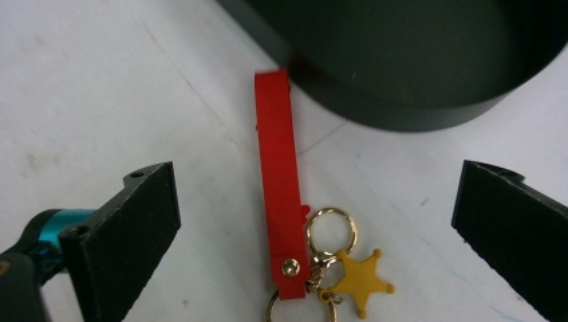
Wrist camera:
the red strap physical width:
1.4 centimetres
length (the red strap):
10.0 centimetres
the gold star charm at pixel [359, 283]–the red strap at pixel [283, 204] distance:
4.7 centimetres
